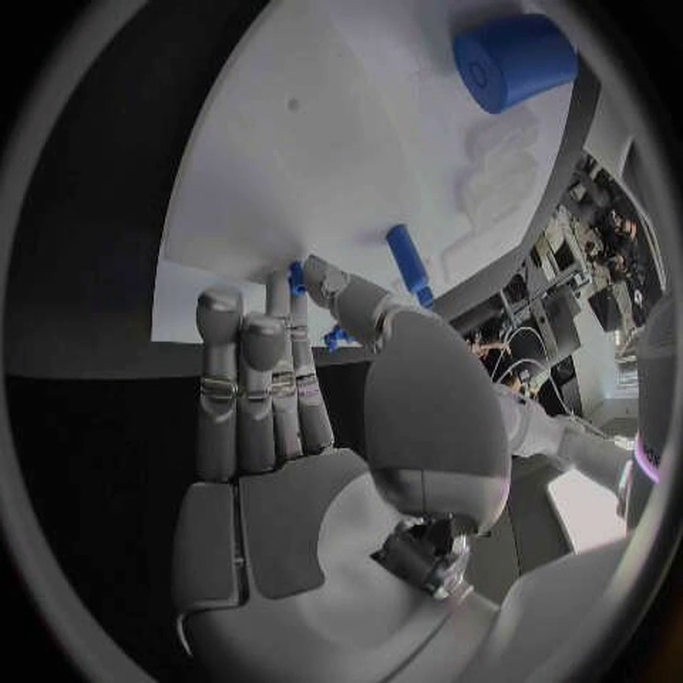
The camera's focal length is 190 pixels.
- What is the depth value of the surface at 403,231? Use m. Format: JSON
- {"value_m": 0.118}
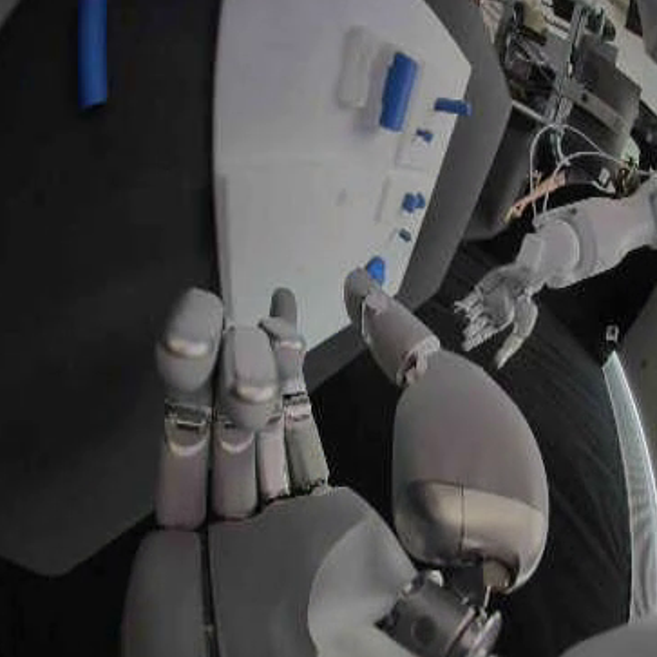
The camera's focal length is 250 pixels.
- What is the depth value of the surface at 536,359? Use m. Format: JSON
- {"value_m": 1.488}
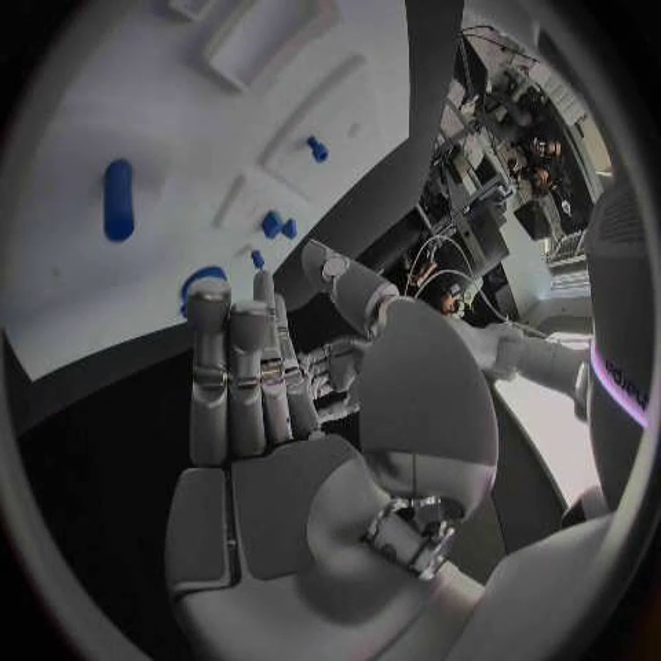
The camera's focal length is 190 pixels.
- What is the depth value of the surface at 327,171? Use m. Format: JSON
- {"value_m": 0.189}
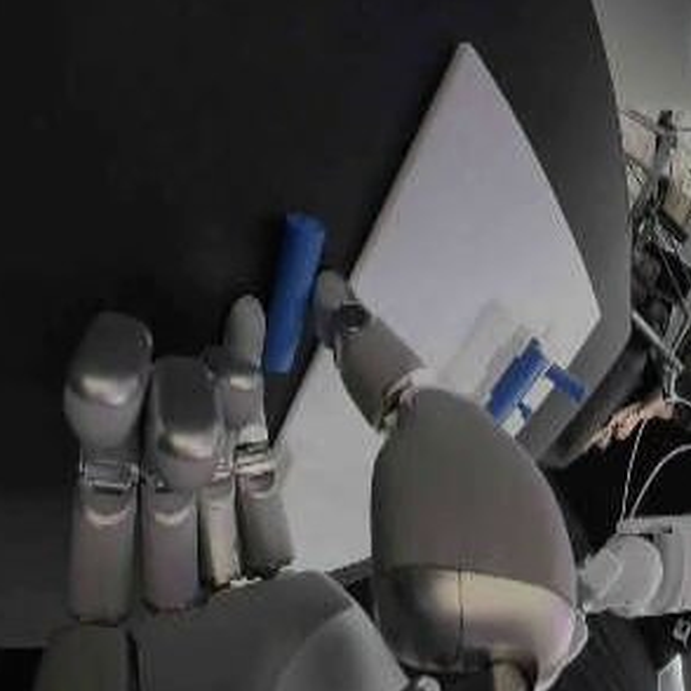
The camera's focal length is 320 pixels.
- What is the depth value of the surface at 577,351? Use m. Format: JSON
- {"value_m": 0.366}
